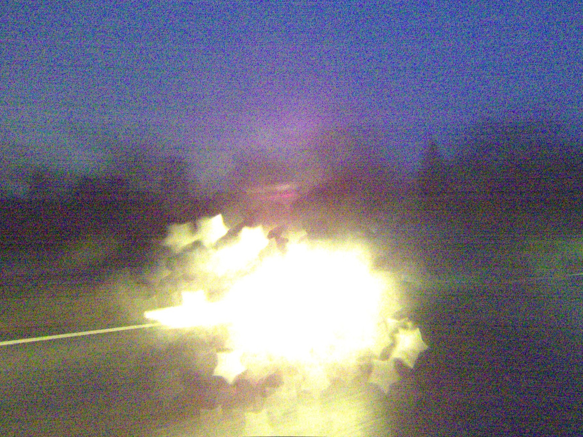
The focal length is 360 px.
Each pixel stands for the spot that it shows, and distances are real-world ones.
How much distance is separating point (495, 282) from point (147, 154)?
10336 mm

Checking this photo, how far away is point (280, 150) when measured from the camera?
1645 centimetres

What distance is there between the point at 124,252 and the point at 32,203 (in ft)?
8.80

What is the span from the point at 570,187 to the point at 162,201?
25.9m

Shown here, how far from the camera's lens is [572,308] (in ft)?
21.1

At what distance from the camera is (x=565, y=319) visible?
5.82 meters

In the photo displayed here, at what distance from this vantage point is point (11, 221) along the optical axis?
28.8 feet

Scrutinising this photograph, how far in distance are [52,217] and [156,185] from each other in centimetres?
304

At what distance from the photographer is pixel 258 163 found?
47.9 feet

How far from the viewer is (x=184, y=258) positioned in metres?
9.61

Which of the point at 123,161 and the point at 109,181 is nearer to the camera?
the point at 109,181

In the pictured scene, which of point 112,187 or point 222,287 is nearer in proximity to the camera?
point 222,287

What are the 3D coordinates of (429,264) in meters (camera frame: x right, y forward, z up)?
(1.77, 4.61, -0.57)

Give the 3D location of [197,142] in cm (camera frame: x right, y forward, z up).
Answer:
(-375, 1427, 293)

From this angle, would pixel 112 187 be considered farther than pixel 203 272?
Yes

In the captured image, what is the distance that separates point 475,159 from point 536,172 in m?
4.32

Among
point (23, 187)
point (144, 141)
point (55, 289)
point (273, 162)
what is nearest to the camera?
point (55, 289)

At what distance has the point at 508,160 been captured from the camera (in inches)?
1061

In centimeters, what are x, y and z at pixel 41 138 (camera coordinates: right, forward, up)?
(-632, 901, 193)

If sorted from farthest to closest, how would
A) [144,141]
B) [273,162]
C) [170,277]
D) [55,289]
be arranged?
[273,162] > [144,141] > [170,277] > [55,289]

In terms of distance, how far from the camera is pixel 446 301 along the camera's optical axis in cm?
466

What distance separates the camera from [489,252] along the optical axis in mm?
5403

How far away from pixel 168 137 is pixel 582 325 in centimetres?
1100
